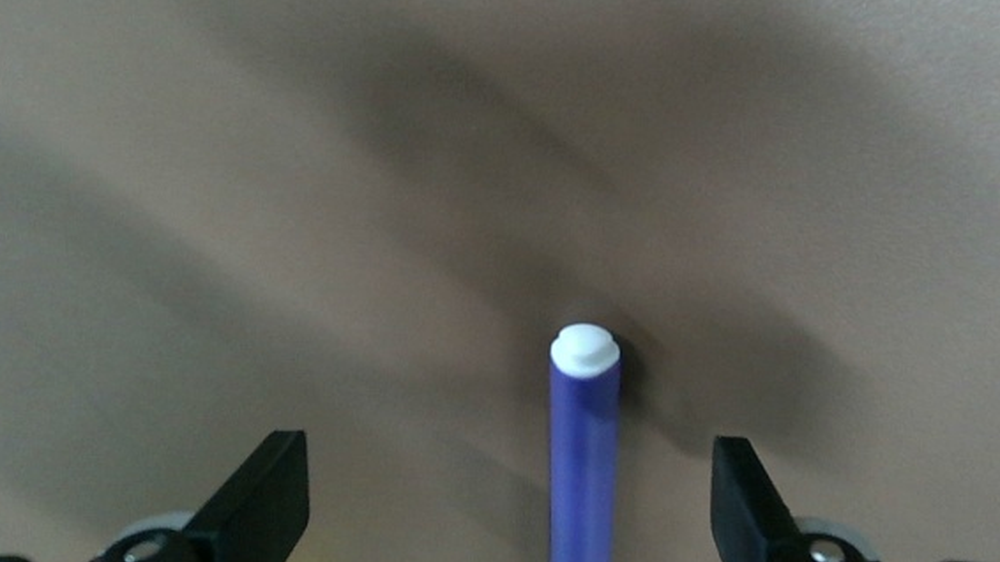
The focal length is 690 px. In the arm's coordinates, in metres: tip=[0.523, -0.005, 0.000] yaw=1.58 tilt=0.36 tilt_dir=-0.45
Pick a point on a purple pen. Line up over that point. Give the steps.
Purple pen: at (582, 352)
Going straight down, the gripper lands at: (517, 432)
Offset right in the picture ≈ 0.017 m
Offset up in the picture ≈ 0.031 m
Picture right, in the arm's axes = (cos(yaw), sin(yaw)) = (cos(1.58), sin(1.58)) = (-0.009, 1.000)
Picture up, in the arm's axes = (-sin(yaw), cos(yaw)) = (-1.000, -0.009)
Move = offset right * picture right + offset up * picture up = 0.017 * (-0.009, 1.000) + 0.031 * (-1.000, -0.009) = (-0.031, 0.017) m
Goal = tip + move = (0.523, -0.005) + (-0.031, 0.017) = (0.492, 0.012) m
Distance to move = sqrt((-0.031)^2 + 0.017^2) = 0.035 m
Lined up to begin with (within 0.02 m)? 0.035 >= 0.02, so no
